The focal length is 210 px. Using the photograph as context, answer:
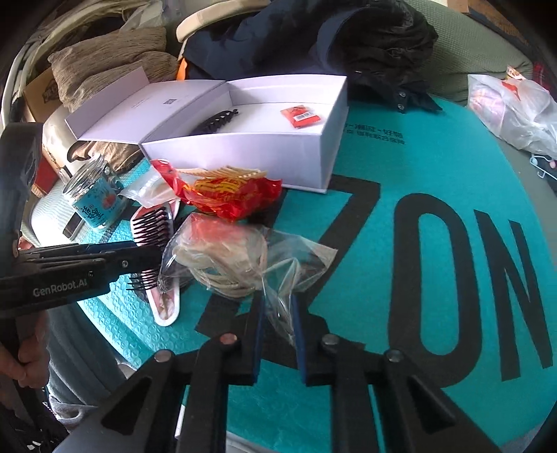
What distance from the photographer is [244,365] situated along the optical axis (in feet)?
0.216

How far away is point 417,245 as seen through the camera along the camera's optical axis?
0.146m

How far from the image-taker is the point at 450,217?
154 millimetres

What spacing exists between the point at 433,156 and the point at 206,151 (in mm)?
268

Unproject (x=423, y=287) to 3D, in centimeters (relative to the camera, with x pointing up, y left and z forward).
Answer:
(-3.3, -10.6, 12.6)

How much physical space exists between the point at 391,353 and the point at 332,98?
354mm

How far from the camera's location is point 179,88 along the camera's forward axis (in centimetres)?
29.4

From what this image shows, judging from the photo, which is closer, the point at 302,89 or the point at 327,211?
the point at 327,211

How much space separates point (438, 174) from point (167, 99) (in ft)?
1.356

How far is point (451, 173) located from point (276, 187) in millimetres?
213

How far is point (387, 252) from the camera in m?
0.147

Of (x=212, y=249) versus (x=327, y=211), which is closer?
(x=212, y=249)

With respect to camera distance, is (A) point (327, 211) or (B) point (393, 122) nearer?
(A) point (327, 211)

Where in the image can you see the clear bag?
(237, 258)

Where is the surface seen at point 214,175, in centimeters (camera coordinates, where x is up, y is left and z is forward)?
(5.4, 5.1, 16.6)

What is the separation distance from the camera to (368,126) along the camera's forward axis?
0.250m

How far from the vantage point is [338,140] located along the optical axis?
0.220 m

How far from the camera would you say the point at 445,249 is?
0.454 ft
